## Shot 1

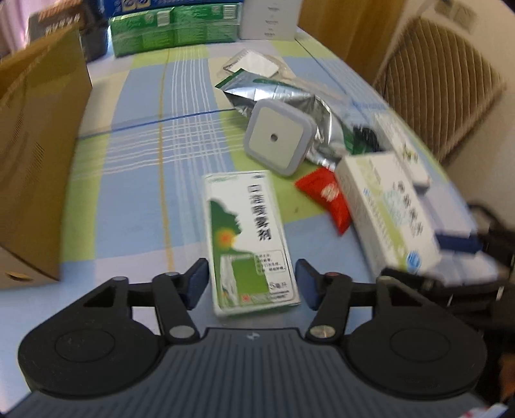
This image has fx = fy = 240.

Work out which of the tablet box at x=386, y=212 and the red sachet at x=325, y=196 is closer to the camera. the tablet box
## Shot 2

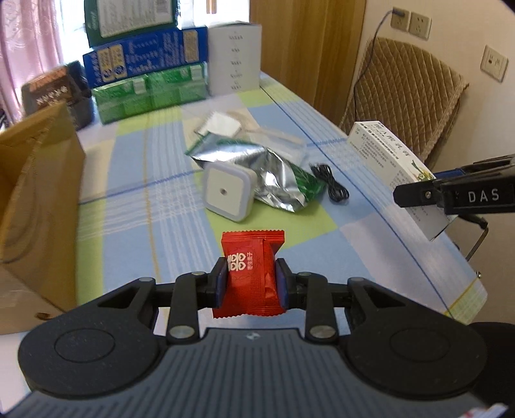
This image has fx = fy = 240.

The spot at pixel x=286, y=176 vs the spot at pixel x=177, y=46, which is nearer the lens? the spot at pixel x=286, y=176
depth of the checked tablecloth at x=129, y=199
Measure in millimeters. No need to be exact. 316 mm
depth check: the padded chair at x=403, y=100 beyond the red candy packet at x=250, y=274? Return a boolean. true
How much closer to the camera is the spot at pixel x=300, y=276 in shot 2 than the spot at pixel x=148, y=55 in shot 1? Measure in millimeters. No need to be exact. 273 mm
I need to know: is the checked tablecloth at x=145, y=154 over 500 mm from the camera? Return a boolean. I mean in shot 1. false
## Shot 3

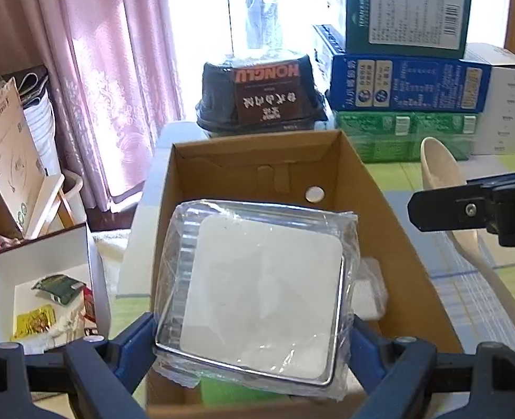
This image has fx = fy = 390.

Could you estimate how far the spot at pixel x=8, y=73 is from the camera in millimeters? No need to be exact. 1427 mm
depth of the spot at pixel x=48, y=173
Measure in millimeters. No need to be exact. 1433 mm
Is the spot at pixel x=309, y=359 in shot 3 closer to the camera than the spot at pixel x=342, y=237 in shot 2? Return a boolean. true
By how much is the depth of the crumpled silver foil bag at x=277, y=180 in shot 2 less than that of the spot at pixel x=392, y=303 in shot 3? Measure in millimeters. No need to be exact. 46 mm
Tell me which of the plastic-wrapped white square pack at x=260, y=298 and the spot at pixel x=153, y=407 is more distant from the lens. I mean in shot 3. the spot at pixel x=153, y=407
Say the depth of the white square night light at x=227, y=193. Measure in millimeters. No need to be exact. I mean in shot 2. 286 mm
